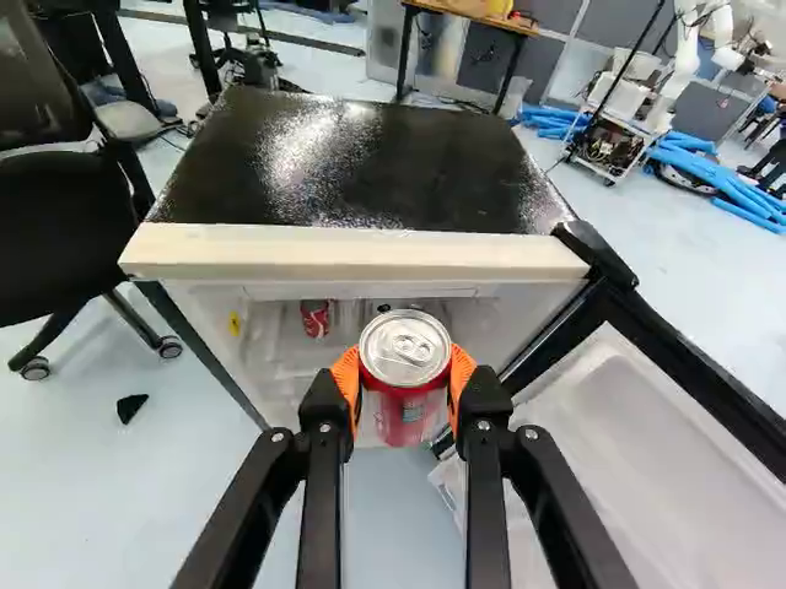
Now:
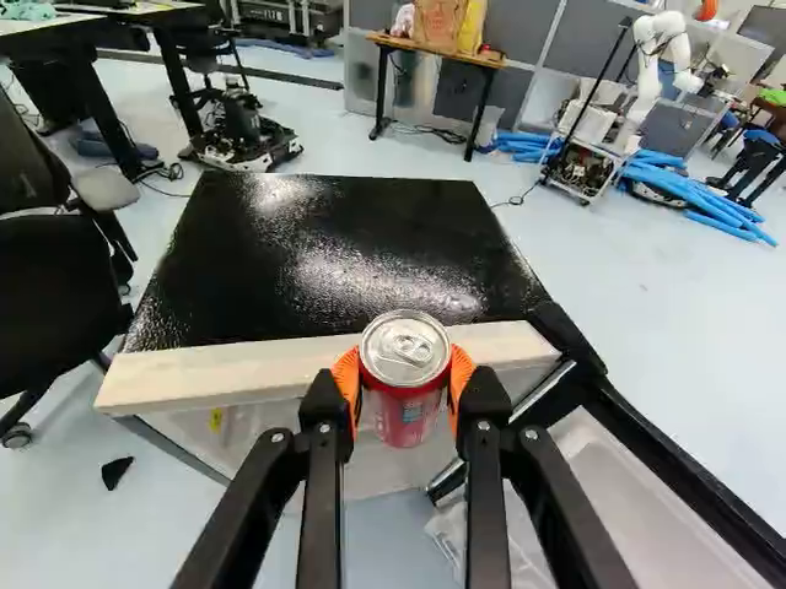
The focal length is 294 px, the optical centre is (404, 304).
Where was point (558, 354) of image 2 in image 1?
[586, 267]
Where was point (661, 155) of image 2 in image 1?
[692, 138]
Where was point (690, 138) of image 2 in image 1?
[724, 123]
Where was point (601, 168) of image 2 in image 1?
[629, 147]
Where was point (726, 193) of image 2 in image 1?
[757, 182]
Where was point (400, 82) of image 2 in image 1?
[424, 48]
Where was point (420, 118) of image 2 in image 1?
[442, 88]
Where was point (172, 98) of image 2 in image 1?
[193, 57]
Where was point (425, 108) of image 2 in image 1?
[448, 77]
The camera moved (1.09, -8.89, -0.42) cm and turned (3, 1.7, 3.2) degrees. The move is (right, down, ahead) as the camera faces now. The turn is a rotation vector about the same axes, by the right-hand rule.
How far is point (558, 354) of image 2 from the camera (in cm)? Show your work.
Same point in image 1: (586, 267)
Lens distortion: small
Corrected for the turn = (586, 267) rotated by (-3, -1.7, -3.2) degrees = (571, 273)
Disparity in y = 273 - 354 = -81 px
Pixels from centre = 273 - 304 = -31 px
Depth = (focal length * move down - pixels from centre * move ahead) / disparity = (294 * (-8.89) - (-31) * (-0.42)) / (-81) = (-2613.66 - 13.02) / (-81) = -2626.68 / (-81) = 32.4 cm
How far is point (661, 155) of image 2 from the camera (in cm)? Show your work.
Same point in image 1: (692, 138)
Lens distortion: too large to triangulate
Depth by eye ~ 285.0 cm
